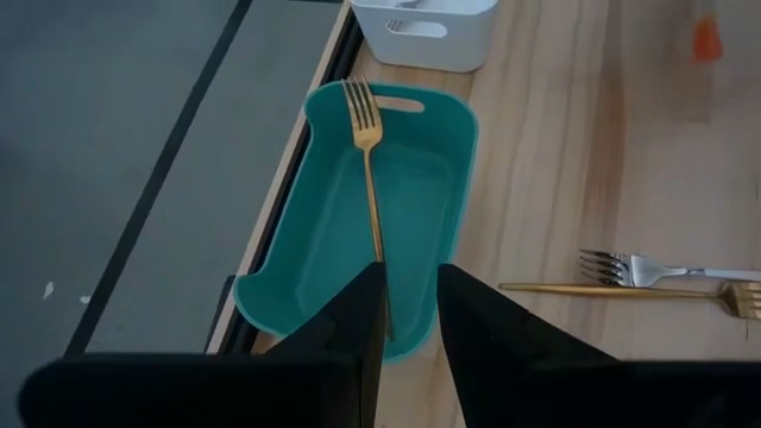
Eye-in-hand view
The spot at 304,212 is 3 centimetres above the tabletop.
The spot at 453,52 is 4 centimetres above the tabletop.
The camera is 33 centimetres above the tabletop.
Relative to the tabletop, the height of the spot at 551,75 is 0 centimetres.
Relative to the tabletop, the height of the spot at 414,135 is 3 centimetres.
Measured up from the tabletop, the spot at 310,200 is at 3 centimetres.
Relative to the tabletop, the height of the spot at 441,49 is 4 centimetres.
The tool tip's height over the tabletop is 22 centimetres.
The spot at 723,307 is 0 centimetres above the tabletop.
